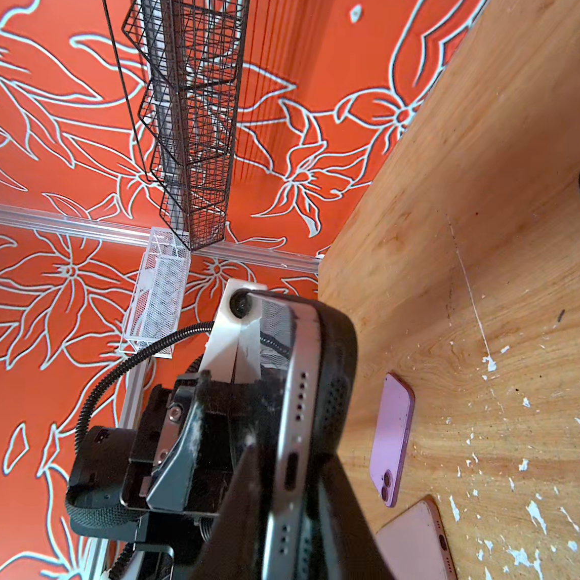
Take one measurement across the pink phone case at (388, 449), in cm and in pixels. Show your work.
Actual size ~ 14.6 cm
Opposite edges: (380, 495), (401, 382)
Size in pixels = sqrt((401 - 380)**2 + (495 - 382)**2) = 115 px
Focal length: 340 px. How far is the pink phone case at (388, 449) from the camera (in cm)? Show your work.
Distance from the camera = focal length * actual size / size in pixels = 340 * 14.6 / 115 = 43.2 cm
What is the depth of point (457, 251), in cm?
38.1
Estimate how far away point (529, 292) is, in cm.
28.3
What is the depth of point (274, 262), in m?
0.98
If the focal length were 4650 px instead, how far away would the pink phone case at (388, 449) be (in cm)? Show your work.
Distance from the camera = focal length * actual size / size in pixels = 4650 * 14.6 / 115 = 590.3 cm
